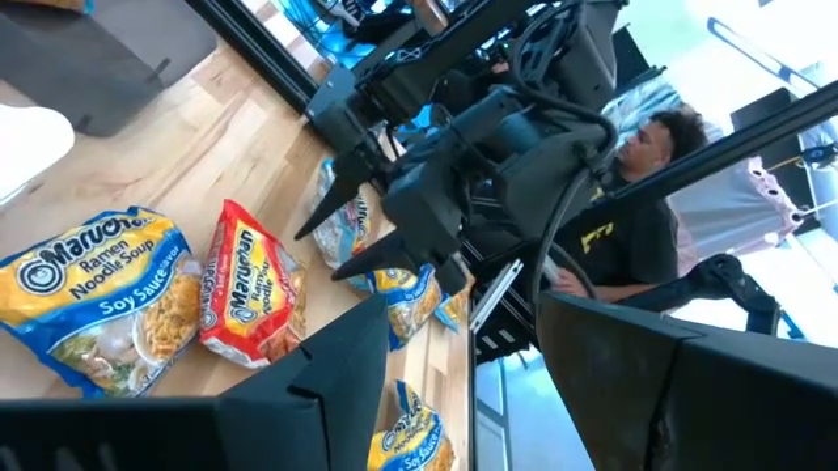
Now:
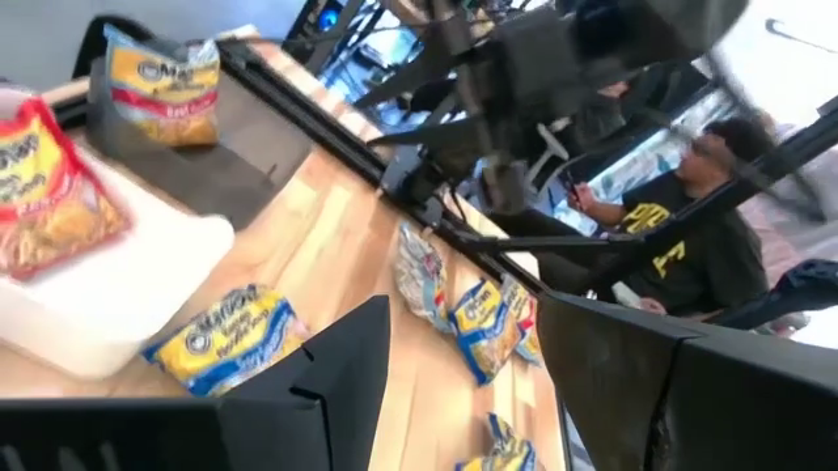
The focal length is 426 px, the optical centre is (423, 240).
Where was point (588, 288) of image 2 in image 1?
[515, 257]
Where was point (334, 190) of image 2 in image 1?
[246, 107]
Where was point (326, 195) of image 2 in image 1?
[235, 112]
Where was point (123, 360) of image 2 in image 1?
out of view
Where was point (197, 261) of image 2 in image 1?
[4, 166]
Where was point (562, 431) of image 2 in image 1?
[469, 399]
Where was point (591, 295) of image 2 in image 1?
[517, 263]
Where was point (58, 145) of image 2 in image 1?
out of view
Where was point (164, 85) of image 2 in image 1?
out of view
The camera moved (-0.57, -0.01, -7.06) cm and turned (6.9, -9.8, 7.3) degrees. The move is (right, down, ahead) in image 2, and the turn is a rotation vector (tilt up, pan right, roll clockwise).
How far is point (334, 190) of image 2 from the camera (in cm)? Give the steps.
Match in image 1: (246, 107)
Lens distortion: small
With the camera's turn undone = (246, 107) rotated by (-6.9, 9.8, -7.3) degrees = (319, 184)
Shift in x = 319 - 334 = -15 px
Pixels from centre = 319 - 423 = -104 px
Depth = (focal length · move right - pixels from centre · move ahead) / shift = (426 · (-0.57) - (-104) · (-7.06)) / (-15) = (-242.82 - 734.24) / (-15) = -977.06 / (-15) = 65.1 cm
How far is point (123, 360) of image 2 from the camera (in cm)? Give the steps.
Match in image 1: out of view, so can't triangulate
Estimated depth ≈ 30.1 cm
